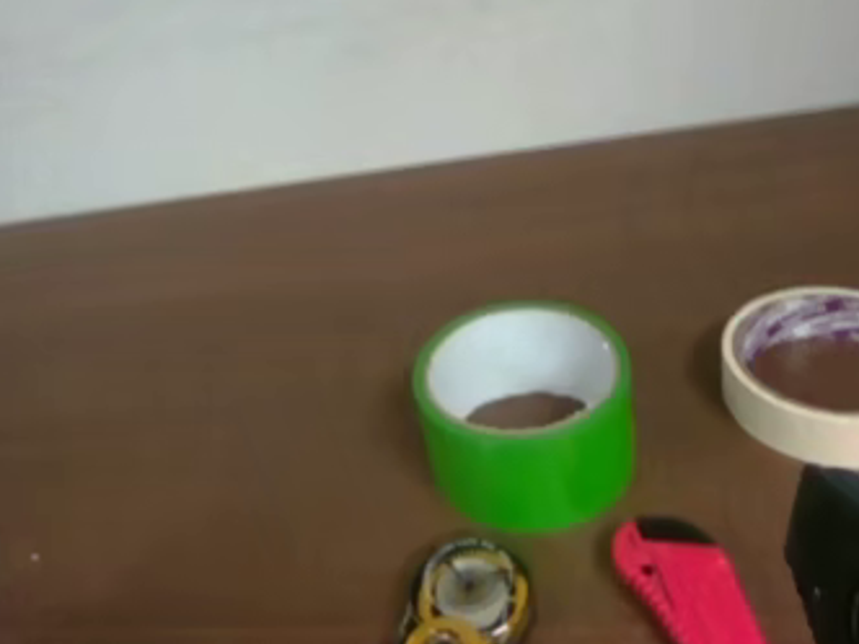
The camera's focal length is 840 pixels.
the green roll - width - 3.3 in
the green roll distance from viewpoint - 12.6 in
